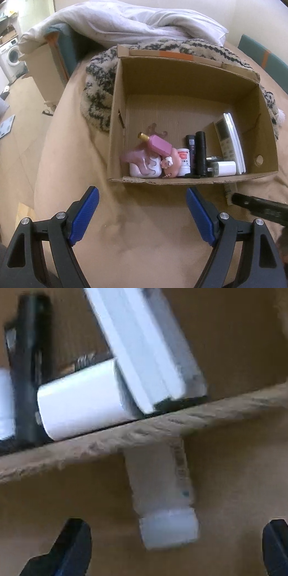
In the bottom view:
Question: distance from camera to the spot at (91, 397)?
Answer: 13.6cm

Question: distance from the spot at (91, 397) to the spot at (97, 466)?
Answer: 4.7cm

Question: Compare the spot at (175, 289) with the spot at (0, 313): which one is closer to the camera?
Answer: the spot at (175, 289)

Question: For the log: distance between the white bottle at (161, 498) and the spot at (0, 313)?
Answer: 16.4cm

